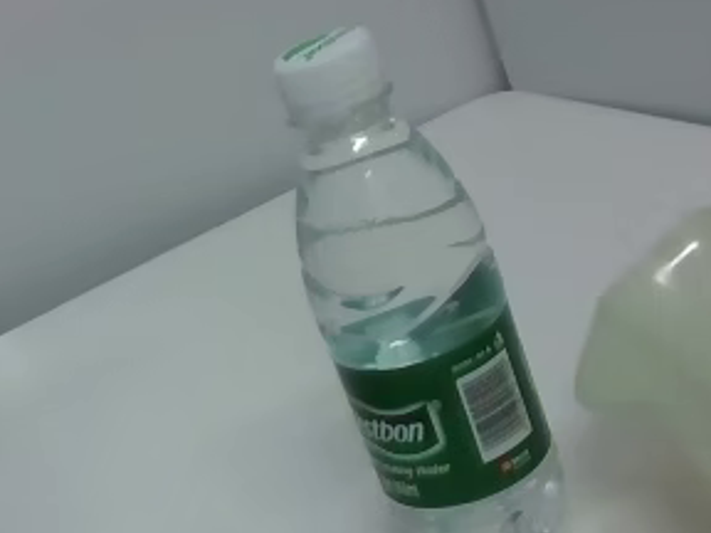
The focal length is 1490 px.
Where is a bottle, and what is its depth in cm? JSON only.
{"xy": [406, 292], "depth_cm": 45.3}
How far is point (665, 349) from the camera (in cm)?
50.3
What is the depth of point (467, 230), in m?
0.46
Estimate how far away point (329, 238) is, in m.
0.46
